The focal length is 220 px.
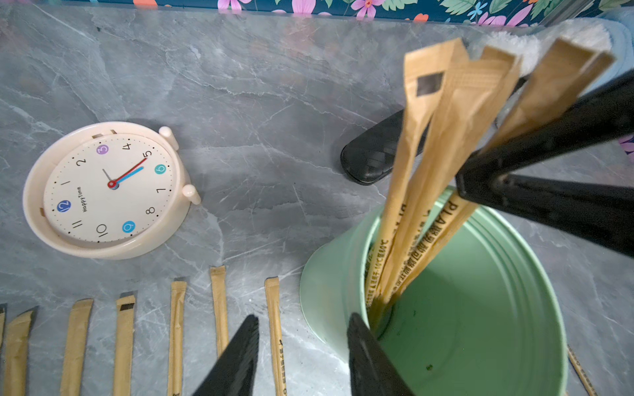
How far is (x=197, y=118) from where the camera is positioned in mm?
280

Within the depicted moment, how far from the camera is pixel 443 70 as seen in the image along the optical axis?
0.07m

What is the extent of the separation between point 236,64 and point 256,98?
2.44 inches

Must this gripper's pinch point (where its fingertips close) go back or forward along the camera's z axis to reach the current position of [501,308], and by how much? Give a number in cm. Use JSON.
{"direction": "forward", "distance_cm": 2.5}

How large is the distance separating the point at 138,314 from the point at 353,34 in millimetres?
474

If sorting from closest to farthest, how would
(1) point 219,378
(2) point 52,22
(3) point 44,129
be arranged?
1. (1) point 219,378
2. (3) point 44,129
3. (2) point 52,22

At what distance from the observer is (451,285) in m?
0.15

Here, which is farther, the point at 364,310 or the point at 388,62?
the point at 388,62

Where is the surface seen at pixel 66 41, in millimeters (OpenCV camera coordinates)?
(-309, -191, 285)

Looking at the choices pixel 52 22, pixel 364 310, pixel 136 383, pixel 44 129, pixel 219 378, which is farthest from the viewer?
pixel 52 22

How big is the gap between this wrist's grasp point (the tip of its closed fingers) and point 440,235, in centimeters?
7.3

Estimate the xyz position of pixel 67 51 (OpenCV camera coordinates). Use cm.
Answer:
(-30.3, -17.5, 28.0)

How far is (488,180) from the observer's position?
0.08 meters

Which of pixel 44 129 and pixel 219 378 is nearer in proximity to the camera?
pixel 219 378

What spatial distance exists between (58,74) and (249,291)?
0.34 metres

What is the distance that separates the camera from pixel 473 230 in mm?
131

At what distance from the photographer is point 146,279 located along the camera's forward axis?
214mm

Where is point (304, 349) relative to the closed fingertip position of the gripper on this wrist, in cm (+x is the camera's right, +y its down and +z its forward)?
(-0.2, 8.8, 12.2)

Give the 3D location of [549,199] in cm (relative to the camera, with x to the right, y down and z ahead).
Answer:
(8.0, 0.0, 7.3)

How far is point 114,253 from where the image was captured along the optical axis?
0.619 feet

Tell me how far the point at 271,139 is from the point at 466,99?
9.56 inches

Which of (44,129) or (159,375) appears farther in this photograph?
(44,129)

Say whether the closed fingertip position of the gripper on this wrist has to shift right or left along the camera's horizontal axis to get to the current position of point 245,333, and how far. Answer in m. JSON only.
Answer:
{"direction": "left", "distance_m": 0.022}

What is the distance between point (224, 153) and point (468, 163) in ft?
0.82

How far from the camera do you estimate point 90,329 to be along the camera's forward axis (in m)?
0.19

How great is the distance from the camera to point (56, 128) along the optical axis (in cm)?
24.7

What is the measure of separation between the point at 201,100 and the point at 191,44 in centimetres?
9.6
